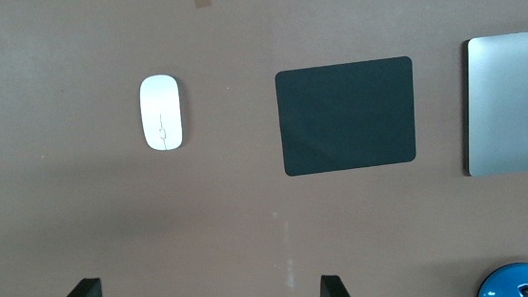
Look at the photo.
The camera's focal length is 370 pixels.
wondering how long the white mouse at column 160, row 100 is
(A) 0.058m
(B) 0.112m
(B) 0.112m
